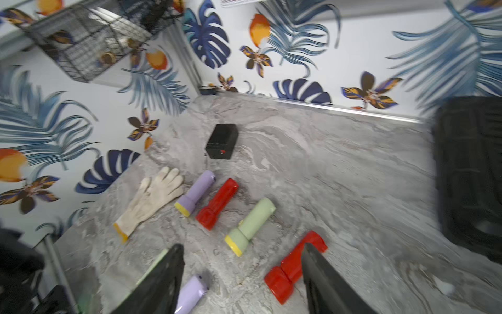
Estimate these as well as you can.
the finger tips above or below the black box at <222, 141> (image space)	below
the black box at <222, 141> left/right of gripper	left
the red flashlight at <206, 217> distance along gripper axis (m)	0.230
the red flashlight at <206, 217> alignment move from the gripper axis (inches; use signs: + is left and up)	+3.3, -8.1
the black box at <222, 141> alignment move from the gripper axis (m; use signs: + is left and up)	+0.065, -0.110
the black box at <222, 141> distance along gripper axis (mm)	411
